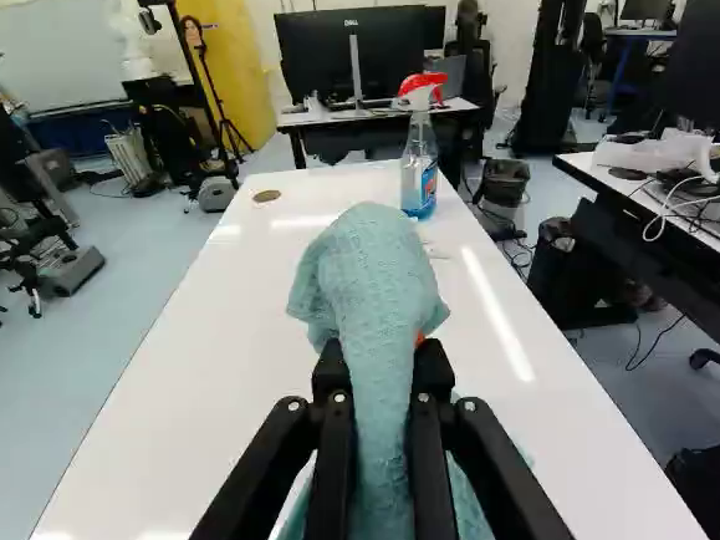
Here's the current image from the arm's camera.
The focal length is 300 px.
| Distance (the spray bottle at 419,176, the towel at 374,275) | 1.7 ft |
| the table at 208,368 observed depth | 1.3 ft |
| farther from lens, the surface at 248,513 or the spray bottle at 419,176 | The spray bottle at 419,176 |
| the towel at 374,275 depth | 0.5 ft |
| nearer of the surface at 166,400 and the surface at 219,96 | The surface at 166,400 |
